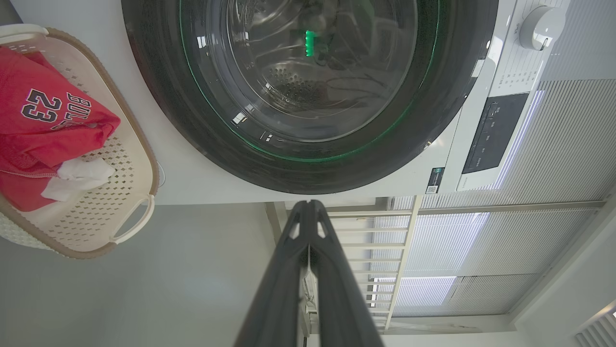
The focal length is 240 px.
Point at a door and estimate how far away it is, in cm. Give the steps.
Location: (192, 121)
Endpoints: (154, 97), (466, 97)
Apparent size = 466 - 154 = 312 px
Real size ≈ 46.9 cm
Distance from the camera = focal length × real size / apparent size = 240 × 46.9 / 312 = 36.1 cm
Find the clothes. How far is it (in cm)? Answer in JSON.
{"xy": [43, 121], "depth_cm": 27.3}
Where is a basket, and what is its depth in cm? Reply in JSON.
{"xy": [139, 140], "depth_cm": 45.0}
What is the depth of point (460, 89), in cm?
32.4
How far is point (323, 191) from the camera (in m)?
0.443
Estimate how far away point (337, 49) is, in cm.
37.8
